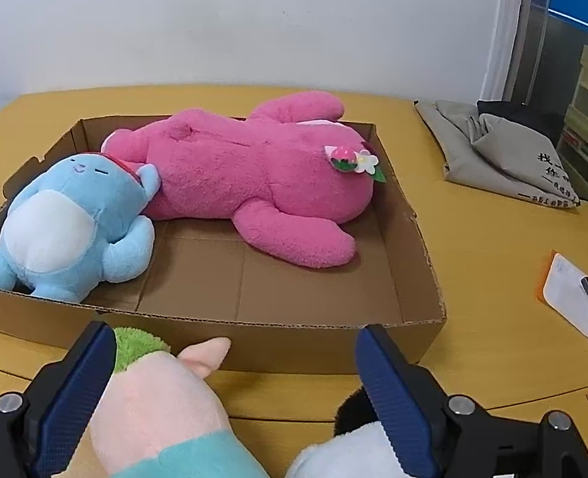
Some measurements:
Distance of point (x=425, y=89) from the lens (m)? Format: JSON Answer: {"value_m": 0.896}
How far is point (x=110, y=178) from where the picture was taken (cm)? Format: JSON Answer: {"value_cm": 34.6}
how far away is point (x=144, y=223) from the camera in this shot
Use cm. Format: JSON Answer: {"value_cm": 37.3}
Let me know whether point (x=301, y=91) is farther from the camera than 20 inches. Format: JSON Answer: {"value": true}
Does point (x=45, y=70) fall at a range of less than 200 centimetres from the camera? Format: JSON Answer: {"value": true}
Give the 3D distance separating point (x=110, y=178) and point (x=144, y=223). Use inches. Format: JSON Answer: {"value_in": 2.4}
